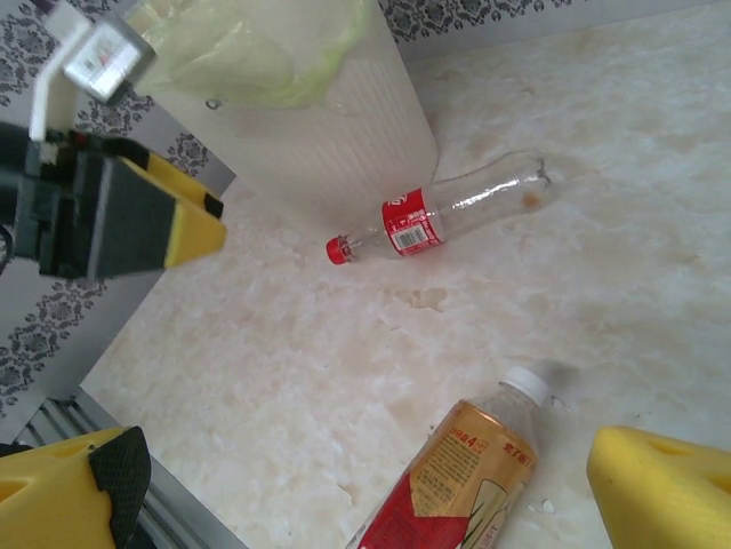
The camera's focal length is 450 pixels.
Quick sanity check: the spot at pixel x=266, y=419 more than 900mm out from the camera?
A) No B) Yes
A
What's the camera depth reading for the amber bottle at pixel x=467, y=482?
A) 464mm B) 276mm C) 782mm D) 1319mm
B
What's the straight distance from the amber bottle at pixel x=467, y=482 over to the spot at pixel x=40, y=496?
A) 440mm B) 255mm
B
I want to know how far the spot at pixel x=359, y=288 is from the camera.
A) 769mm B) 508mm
B
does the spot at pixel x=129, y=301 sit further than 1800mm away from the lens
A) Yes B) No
B
